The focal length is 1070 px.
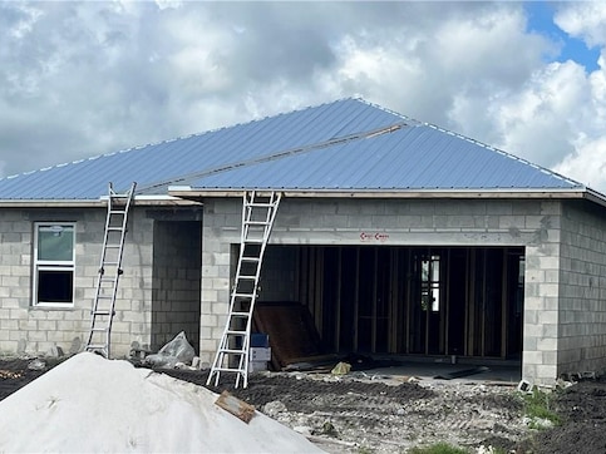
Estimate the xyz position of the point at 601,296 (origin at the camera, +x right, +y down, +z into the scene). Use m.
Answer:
(5.41, 1.26, 19.41)

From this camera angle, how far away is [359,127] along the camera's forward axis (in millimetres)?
21253

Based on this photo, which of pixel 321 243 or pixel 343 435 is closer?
pixel 343 435

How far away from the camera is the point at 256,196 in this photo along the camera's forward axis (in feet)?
57.1

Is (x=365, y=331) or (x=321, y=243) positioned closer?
(x=321, y=243)

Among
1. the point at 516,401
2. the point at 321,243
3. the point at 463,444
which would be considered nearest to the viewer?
the point at 463,444

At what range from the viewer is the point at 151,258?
19.4 meters

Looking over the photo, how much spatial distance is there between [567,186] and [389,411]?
451 cm

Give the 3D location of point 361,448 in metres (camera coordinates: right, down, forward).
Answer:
(0.65, 2.45, 11.85)

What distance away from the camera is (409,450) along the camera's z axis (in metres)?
11.6

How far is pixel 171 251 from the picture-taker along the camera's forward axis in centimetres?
1993

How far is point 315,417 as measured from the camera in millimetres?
13680

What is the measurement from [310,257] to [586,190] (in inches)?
314

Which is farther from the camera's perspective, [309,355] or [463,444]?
[309,355]

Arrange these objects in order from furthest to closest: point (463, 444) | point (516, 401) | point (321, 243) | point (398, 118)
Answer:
point (398, 118) → point (321, 243) → point (516, 401) → point (463, 444)

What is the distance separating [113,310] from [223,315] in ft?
7.31

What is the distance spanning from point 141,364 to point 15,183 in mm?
5069

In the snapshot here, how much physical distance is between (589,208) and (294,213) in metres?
4.99

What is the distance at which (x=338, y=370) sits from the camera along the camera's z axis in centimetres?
1824

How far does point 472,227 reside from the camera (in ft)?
55.0

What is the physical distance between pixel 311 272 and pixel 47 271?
5552 mm

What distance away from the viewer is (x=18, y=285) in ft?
66.3

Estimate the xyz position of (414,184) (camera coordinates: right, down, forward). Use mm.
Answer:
(1750, -659, 16771)
